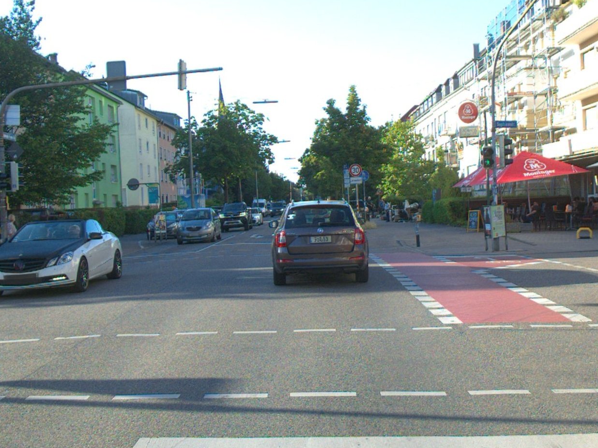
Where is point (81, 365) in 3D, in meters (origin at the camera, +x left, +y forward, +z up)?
(2.05, 7.47, -1.27)

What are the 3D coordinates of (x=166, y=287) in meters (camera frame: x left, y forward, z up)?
(2.43, 14.51, -1.12)

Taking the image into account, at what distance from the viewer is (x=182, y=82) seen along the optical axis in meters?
24.6

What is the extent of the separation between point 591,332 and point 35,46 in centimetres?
2868

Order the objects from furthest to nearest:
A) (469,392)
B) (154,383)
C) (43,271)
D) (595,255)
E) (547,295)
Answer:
1. (595,255)
2. (43,271)
3. (547,295)
4. (154,383)
5. (469,392)

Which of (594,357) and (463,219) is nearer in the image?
(594,357)

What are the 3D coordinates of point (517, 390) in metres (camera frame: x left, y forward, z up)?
(-1.76, 6.24, -1.28)

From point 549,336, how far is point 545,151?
100 ft

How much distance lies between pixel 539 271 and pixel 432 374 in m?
8.51

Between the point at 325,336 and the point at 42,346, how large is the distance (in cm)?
309

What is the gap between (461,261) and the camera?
59.1 ft

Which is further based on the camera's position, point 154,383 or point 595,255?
point 595,255

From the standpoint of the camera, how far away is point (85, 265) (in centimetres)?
1488

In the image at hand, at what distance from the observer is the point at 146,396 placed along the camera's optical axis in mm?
6246

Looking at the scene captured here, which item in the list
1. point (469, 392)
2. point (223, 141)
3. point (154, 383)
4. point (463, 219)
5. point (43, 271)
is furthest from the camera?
point (223, 141)

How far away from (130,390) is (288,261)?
6.65 metres

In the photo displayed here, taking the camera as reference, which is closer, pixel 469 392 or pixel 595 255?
pixel 469 392

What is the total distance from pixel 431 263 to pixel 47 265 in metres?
8.21

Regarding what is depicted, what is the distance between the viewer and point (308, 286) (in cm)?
1363

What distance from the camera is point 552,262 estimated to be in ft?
53.9

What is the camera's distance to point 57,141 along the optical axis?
3214 cm

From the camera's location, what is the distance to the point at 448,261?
60.2ft

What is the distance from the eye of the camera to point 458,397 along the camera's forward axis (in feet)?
19.6
